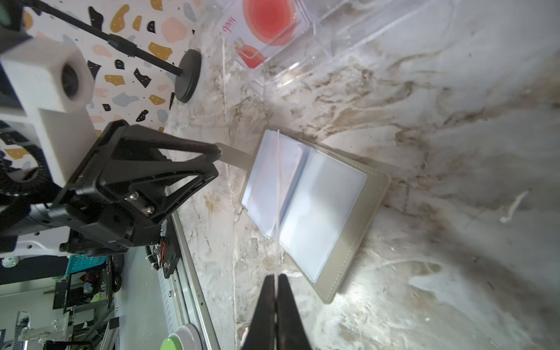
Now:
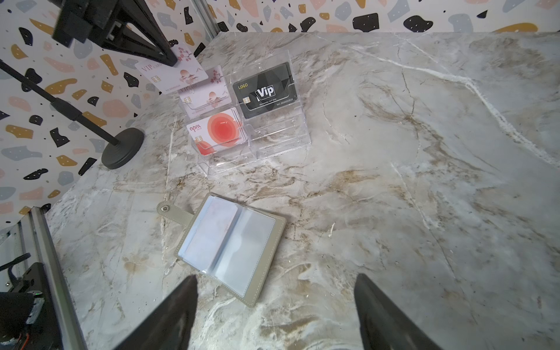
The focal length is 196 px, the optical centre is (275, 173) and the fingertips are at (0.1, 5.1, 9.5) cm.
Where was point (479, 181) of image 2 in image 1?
out of view
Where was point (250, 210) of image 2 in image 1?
[322, 154]
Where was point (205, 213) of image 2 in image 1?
[264, 155]
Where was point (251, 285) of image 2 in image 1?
[326, 269]
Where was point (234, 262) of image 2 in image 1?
[301, 230]
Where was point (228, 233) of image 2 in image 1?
[292, 188]
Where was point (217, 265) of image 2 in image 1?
[281, 228]
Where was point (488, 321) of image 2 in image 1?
out of view
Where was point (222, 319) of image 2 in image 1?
[291, 291]
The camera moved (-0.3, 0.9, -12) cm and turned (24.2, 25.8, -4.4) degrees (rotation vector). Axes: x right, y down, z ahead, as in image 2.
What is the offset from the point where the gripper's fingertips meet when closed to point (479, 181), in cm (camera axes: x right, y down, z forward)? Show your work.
Match in image 1: out of view, so can't triangulate
Depth by eye ≈ 22.0 cm
Right of the camera = (x − centre x) × depth ÷ focal length = (479 − 275) × 22.0 ÷ 196 = 22.9 cm
Down from the camera = (y − centre y) × depth ÷ focal length = (181 − 173) × 22.0 ÷ 196 = 0.9 cm
From the fingertips = (right, down, depth) − fingertips = (22.9, 0.9, 22.0) − (0.1, 5.1, 9.5) = (22.8, -4.2, 12.5) cm
Between the fingers? no
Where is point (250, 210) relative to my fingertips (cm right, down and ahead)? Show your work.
Match in image 1: (322, 154)
Lens distortion: small, but non-square pixels can throw off triangulation
Depth by eye ≈ 28.6 cm
Right of the camera ≈ -3.6 cm
Down from the camera ≈ 5.0 cm
From the fingertips = (right, down, depth) − fingertips = (-3.6, 5.0, 28.6) − (0.1, 5.1, 9.5) = (-3.7, -0.1, 19.1) cm
Between the fingers? no
